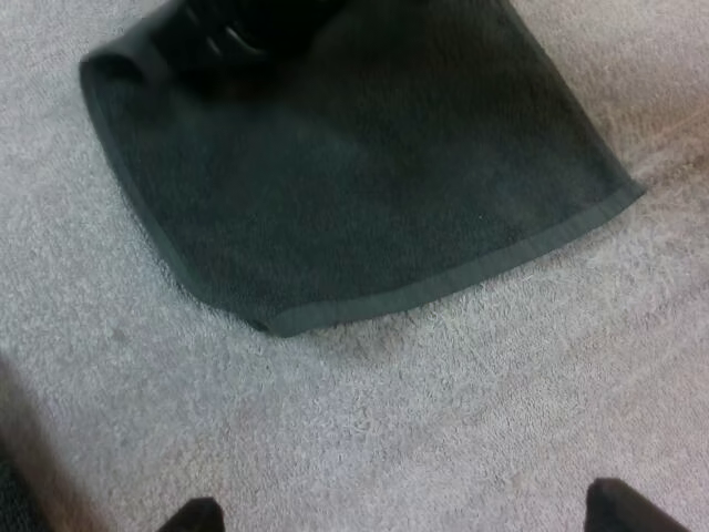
Operator: Estimate how far from the lens pixel (43,193) is.
Robot: 36.1 centimetres.
Operator: Let me know the depth of pixel (278,223).
Robot: 39.8 centimetres.
Operator: Given 68 centimetres, is pixel (69,87) nearer the camera than that? Yes or no?
Robot: Yes.
Operator: What's the 3D distance pixel (43,193) to pixel (278,223)?
Robot: 12.6 centimetres.
Operator: How far back from the lens is pixel (406,391)?
Robot: 37.3 centimetres.
Operator: Let me know whether pixel (460,54) is farther from the camera than 70 centimetres. Yes or no?
Robot: No.
Operator: What is the depth value of pixel (368,154)?
Robot: 41.6 centimetres.
Operator: Along the viewing direction, how far away is pixel (263,180)?
Robot: 40.3 centimetres.
